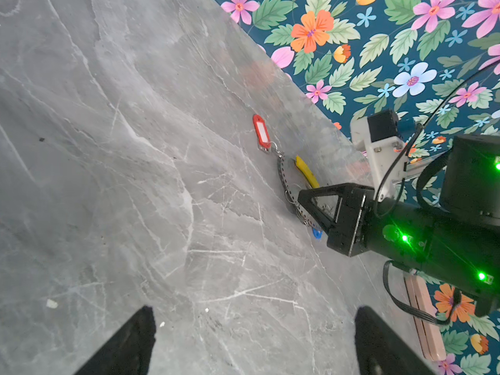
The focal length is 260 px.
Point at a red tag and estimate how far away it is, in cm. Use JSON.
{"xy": [260, 126], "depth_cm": 36.2}
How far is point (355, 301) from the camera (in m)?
0.408
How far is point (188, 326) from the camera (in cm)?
19.8
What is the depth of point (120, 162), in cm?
20.1
